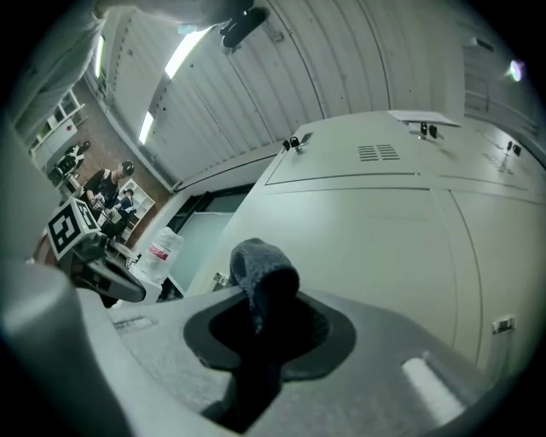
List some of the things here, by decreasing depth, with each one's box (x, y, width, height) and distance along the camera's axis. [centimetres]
- white plastic bag: [138, 227, 45, 56], 85.1 cm
- white metal cabinet: [267, 112, 153, 72], 19.6 cm

